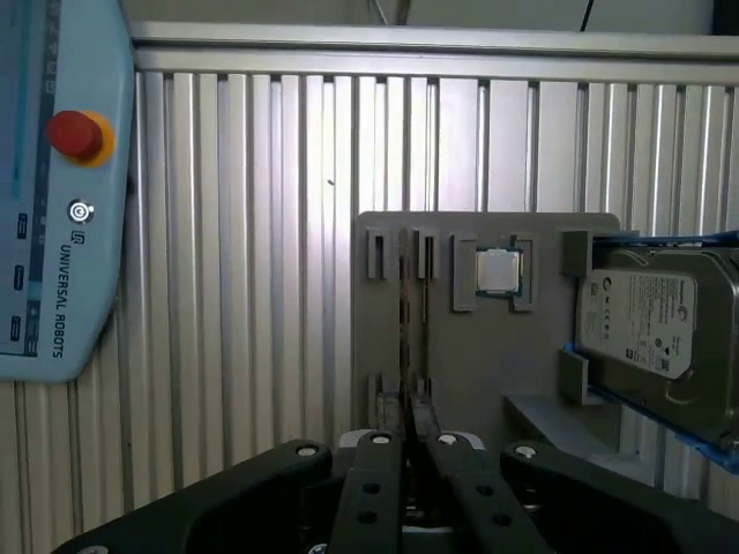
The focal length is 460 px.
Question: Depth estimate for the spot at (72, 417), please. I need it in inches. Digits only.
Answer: 14

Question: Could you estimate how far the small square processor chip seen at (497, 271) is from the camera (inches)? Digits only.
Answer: 14

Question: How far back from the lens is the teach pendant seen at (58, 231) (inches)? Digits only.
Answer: 12

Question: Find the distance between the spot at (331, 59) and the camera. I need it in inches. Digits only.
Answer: 13

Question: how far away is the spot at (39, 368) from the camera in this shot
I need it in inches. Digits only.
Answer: 12

